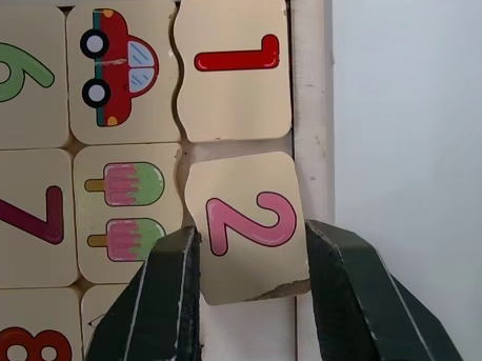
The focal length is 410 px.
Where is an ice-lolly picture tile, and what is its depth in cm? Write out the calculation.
Position in the image: (229, 37)
Opposite edges: (185, 69), (289, 65)
Size in pixels = √((289 − 185)² + (69 − 65)²) = 104 px
Physical size ≈ 2.6 cm
Distance = focal length × physical size ÷ size in pixels = 410 × 2.6 ÷ 104 = 10.2 cm
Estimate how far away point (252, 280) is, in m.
0.10
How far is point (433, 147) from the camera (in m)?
0.10
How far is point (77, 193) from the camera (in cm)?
10.4
